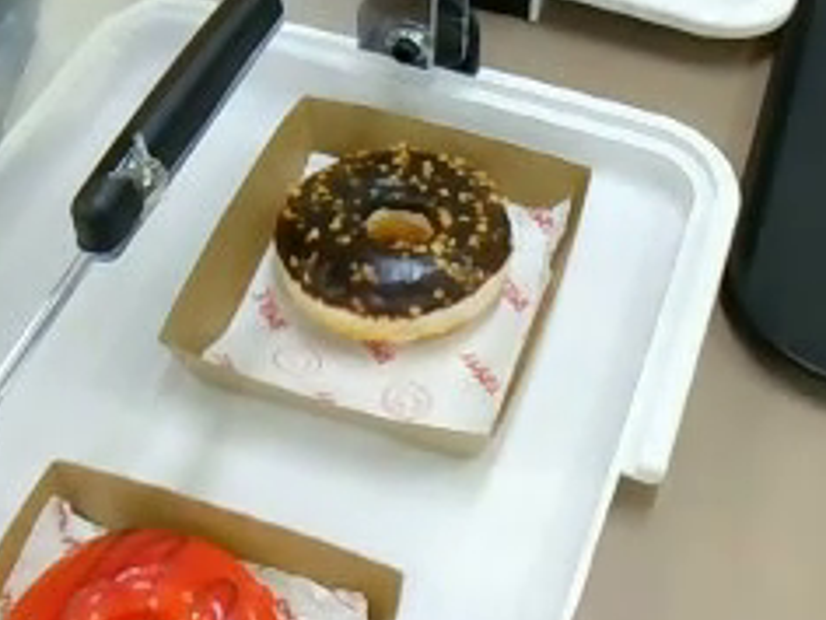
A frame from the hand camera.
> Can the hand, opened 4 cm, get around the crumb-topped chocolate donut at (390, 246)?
no
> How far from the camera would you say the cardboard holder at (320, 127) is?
54.4 cm
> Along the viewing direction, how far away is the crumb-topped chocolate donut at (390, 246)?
48.7 cm
